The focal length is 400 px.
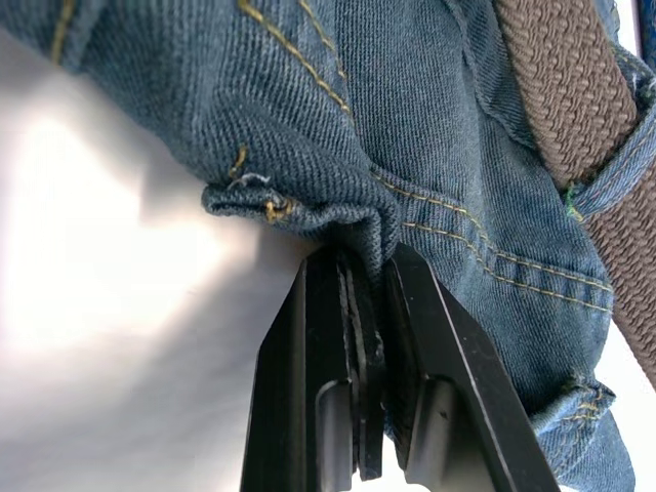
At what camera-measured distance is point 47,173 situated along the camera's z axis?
67 mm

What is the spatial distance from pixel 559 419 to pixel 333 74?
11.6cm

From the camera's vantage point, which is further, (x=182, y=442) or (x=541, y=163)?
(x=541, y=163)

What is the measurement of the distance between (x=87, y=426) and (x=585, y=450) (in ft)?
0.461

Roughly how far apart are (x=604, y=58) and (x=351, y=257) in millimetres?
120

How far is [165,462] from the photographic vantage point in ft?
0.258

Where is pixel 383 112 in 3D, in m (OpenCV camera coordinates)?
(0.014, -0.033, 0.102)

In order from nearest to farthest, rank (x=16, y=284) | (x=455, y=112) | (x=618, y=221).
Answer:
(x=16, y=284), (x=455, y=112), (x=618, y=221)

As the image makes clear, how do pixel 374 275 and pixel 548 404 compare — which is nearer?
pixel 374 275

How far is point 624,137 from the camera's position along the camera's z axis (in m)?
0.139

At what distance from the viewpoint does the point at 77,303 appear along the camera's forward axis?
0.071m

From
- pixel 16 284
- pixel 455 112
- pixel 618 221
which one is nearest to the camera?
pixel 16 284

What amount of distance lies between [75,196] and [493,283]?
0.378 feet

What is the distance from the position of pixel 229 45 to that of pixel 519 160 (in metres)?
0.115

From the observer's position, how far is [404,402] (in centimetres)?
6.2

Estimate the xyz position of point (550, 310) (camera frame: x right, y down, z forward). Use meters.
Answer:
(0.073, 0.023, 0.131)

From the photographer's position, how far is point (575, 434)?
121 mm

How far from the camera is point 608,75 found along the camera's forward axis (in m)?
0.132

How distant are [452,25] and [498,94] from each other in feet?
0.104

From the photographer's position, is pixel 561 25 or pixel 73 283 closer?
pixel 73 283

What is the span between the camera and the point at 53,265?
0.224 ft

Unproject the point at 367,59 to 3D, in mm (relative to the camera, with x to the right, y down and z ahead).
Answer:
(10, -45, 100)

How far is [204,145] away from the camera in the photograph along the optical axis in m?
0.064
